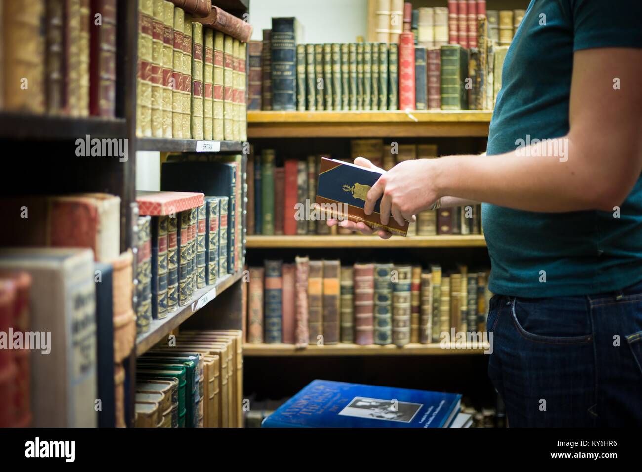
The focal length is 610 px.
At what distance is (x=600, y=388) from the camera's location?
956 mm

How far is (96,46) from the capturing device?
83 cm

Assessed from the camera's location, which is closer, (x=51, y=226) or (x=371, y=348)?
(x=51, y=226)

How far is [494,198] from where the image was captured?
0.91 m

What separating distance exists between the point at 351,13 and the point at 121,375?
1.95 metres

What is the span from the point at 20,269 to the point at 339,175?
709 millimetres

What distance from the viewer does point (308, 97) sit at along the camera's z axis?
2098 millimetres

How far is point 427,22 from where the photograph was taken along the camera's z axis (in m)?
2.16

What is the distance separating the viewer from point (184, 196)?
1.17m

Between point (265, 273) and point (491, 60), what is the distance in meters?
1.09

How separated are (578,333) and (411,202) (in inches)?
13.1

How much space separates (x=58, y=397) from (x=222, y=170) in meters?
0.99

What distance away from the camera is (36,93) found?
26.2 inches

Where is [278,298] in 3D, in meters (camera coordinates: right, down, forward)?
(-0.15, 0.22, 2.16)

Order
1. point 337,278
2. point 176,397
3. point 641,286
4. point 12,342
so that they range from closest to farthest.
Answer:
point 12,342
point 641,286
point 176,397
point 337,278

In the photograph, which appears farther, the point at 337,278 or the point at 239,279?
the point at 337,278

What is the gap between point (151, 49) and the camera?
1.08 metres

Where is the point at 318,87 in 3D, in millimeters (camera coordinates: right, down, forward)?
(-8, -513, 2092)

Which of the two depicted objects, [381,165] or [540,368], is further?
[381,165]

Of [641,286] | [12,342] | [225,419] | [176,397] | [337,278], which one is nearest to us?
[12,342]

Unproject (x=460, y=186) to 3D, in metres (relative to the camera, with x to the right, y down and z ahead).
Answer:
(0.22, -0.08, 0.94)

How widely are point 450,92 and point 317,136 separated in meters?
0.49

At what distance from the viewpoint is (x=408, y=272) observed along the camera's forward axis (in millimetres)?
2152
